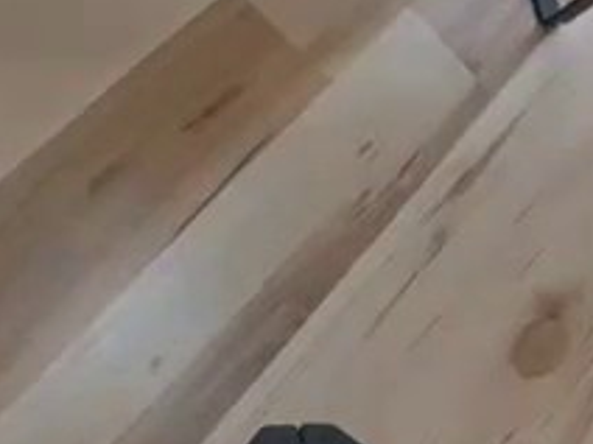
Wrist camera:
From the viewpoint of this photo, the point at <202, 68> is 28.0 cm away.
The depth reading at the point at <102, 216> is 24.9 cm.
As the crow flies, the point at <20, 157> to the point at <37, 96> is 1.9 cm.
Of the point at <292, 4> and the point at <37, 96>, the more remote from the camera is the point at <292, 4>.
